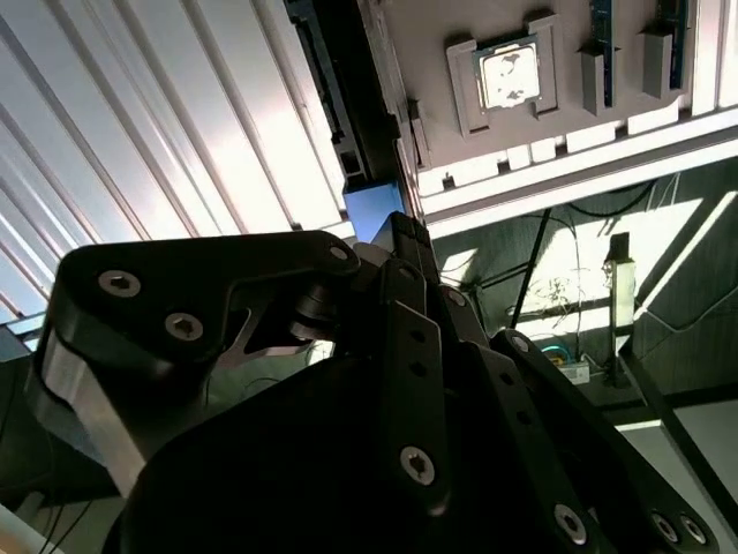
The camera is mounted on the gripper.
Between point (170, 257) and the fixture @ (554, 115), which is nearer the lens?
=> Closer: point (170, 257)
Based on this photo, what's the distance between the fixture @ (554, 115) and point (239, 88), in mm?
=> Approximately 205 mm.
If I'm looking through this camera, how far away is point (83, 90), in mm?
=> Its depth is about 302 mm.
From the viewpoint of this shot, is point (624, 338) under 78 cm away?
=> no
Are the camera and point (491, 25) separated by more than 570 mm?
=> no
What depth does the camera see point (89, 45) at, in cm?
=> 28.7 cm from the camera.
